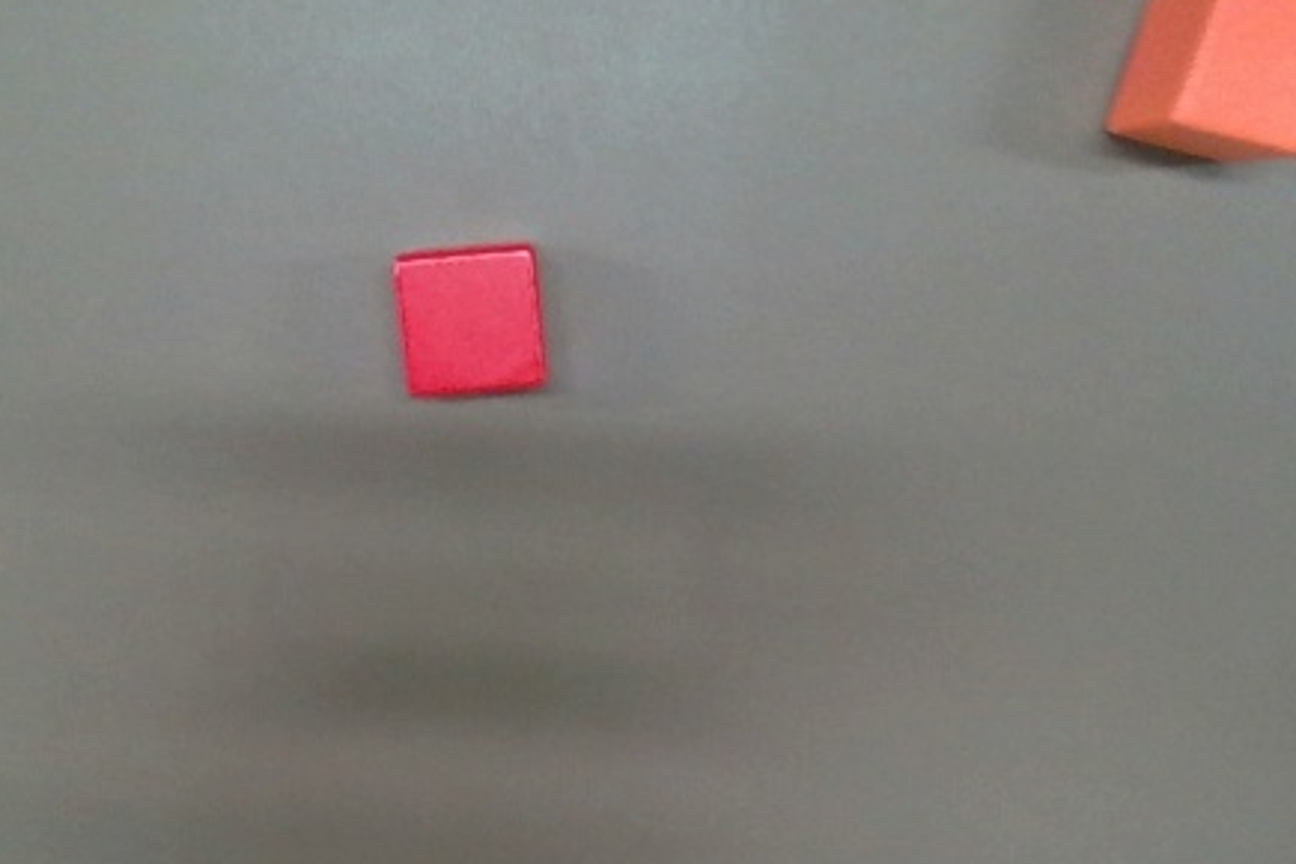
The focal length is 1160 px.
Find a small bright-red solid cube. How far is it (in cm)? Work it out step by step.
Position in the image: (469, 320)
Endpoints: (463, 245), (476, 394)
Apparent size = √((476 - 463)² + (394 - 245)²) = 150 px
Real size ≈ 5.1 cm
Depth = focal length × real size / apparent size = 1160 × 5.1 / 150 = 39.4 cm
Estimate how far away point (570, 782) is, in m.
0.505
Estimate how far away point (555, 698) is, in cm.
49.2
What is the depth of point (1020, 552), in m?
0.468
